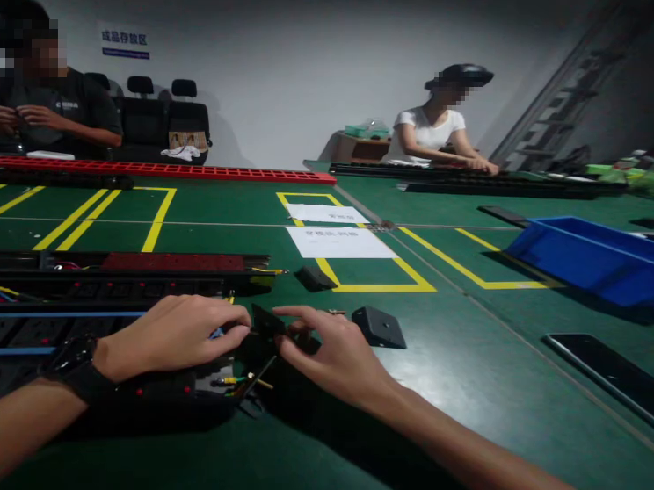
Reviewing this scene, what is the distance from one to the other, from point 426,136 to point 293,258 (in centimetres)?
152.2

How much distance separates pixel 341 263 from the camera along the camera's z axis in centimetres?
58.6

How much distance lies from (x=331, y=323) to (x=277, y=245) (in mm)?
311

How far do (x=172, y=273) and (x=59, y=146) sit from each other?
1.17m

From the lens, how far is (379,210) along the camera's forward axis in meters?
0.93

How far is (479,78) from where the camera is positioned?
1.41 metres

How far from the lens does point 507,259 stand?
800 millimetres

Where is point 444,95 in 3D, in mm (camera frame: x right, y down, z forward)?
(541, -950, 1452)

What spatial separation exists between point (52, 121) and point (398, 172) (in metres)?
1.35

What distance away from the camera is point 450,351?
1.510ft

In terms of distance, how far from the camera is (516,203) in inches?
50.94

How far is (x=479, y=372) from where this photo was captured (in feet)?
1.45

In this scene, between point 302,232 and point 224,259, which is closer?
point 224,259

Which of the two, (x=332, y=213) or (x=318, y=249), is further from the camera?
(x=332, y=213)

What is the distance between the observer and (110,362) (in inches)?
8.13

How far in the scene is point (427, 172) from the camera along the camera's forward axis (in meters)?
1.31

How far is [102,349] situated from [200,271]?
0.605ft

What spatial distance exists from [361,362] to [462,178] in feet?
4.10

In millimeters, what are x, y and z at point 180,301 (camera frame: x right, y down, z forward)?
(-152, 82, 270)

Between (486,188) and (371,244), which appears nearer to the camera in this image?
(371,244)

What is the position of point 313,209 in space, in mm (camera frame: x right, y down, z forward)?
(-40, -136, 805)

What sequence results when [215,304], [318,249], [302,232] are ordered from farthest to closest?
[302,232] > [318,249] > [215,304]

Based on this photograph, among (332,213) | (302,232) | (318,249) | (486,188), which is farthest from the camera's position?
(486,188)
